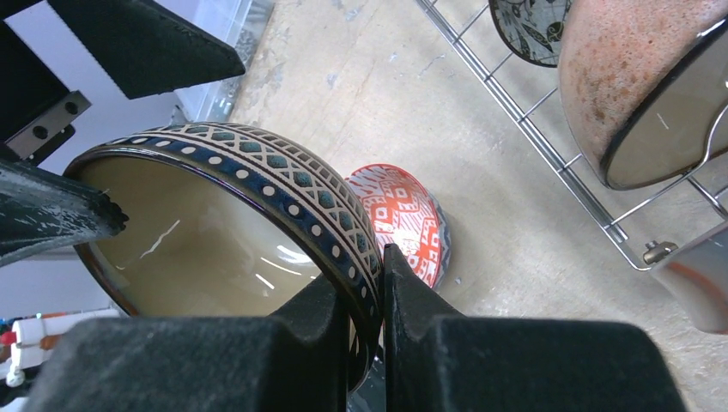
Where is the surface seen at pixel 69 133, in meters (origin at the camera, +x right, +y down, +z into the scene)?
(-0.151, -0.040, 0.185)

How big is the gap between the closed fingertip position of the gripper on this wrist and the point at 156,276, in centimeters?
8.7

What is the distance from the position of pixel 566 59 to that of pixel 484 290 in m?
0.188

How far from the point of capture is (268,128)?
18.99 inches

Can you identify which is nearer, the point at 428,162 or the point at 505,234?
the point at 505,234

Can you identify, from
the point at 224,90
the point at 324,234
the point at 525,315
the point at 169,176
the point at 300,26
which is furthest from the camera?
the point at 224,90

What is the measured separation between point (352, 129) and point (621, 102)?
0.297m

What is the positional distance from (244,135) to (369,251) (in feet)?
0.165

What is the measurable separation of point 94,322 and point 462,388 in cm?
3.4

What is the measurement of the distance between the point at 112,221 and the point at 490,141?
0.796ft

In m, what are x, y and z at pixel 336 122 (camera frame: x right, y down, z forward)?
(-0.037, -0.095, 0.396)

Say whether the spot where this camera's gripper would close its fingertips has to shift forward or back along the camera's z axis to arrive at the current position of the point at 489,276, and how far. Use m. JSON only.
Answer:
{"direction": "forward", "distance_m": 0.121}

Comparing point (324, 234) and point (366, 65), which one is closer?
point (324, 234)

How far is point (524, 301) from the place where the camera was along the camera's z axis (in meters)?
0.254

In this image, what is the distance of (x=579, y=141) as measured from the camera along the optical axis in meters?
0.128

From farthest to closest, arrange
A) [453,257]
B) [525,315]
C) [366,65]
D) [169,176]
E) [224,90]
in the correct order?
[224,90] > [366,65] > [453,257] > [525,315] > [169,176]

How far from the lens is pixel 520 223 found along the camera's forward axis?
10.18 inches

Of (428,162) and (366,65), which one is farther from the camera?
(366,65)

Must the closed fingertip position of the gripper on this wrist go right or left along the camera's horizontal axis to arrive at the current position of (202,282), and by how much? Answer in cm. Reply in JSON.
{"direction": "left", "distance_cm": 7.1}

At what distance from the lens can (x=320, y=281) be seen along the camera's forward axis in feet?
0.336

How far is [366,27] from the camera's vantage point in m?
0.375

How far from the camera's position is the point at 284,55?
470 mm

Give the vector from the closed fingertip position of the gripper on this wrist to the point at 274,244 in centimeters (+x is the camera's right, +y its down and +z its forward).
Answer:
(-4.1, -0.1, 1.6)

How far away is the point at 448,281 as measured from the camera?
294 millimetres

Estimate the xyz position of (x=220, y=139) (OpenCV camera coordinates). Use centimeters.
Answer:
(-4.1, -2.0, 10.2)

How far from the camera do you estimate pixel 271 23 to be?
49.7 centimetres

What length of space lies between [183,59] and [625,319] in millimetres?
274
